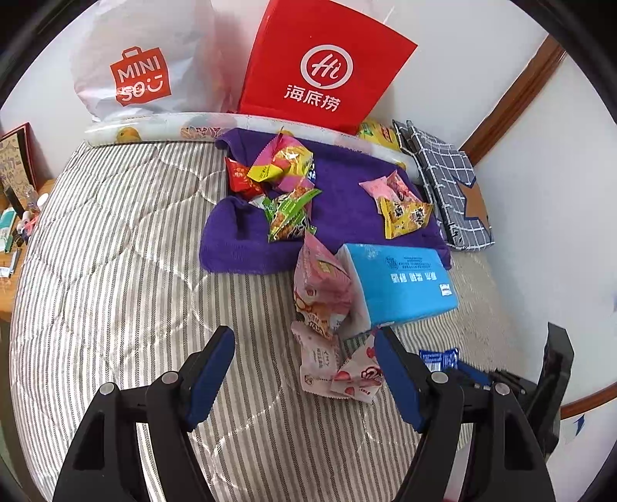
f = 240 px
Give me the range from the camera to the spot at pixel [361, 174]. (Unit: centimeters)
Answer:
39.4 centimeters
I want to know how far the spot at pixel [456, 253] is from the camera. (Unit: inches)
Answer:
16.4 inches
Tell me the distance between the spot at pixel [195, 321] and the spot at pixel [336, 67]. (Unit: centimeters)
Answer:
40.3 centimeters
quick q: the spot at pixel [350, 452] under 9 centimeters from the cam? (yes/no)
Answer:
no
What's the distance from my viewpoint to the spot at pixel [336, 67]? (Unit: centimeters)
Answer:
27.3 centimeters
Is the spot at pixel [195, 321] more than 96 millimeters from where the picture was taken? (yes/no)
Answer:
yes
